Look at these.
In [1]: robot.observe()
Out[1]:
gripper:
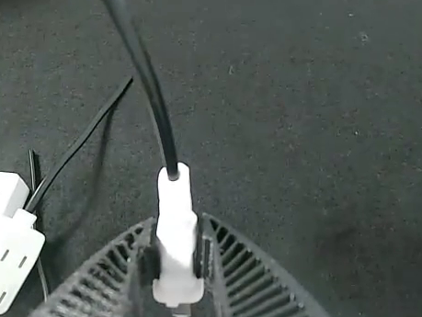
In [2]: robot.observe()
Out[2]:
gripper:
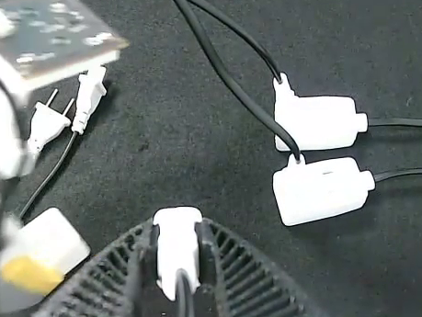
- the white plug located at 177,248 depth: 118 mm.
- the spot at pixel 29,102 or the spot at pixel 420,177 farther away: The spot at pixel 29,102.
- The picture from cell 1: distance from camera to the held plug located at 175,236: 126 mm.
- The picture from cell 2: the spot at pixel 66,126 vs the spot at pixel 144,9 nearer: The spot at pixel 66,126.
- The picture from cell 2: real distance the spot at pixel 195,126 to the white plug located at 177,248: 170 mm.
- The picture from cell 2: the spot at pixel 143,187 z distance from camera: 264 mm.
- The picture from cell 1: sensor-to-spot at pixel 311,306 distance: 91 mm.
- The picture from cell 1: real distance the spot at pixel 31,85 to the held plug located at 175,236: 250 mm.
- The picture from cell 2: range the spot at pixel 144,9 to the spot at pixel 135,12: 8 mm.
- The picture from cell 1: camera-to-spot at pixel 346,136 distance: 260 mm.
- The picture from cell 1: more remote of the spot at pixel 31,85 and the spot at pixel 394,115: The spot at pixel 31,85.
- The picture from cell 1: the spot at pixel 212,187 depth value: 255 mm.
